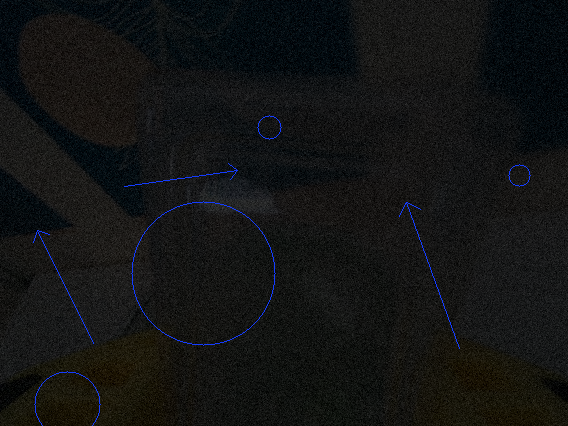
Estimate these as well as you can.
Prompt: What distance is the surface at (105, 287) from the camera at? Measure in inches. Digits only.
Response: 27.6

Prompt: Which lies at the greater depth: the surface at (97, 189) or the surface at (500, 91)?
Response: surface at (97, 189)

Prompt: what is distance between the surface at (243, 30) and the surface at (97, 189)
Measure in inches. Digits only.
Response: 14.2

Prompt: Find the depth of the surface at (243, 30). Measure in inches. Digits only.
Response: 13.8

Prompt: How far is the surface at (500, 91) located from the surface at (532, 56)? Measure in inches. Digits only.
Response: 1.7

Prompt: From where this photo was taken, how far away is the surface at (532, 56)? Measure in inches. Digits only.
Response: 14.0

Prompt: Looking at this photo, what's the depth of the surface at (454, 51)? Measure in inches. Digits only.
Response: 14.0

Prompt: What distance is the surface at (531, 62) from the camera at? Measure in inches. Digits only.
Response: 14.2

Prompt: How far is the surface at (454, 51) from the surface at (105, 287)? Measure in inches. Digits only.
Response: 28.0

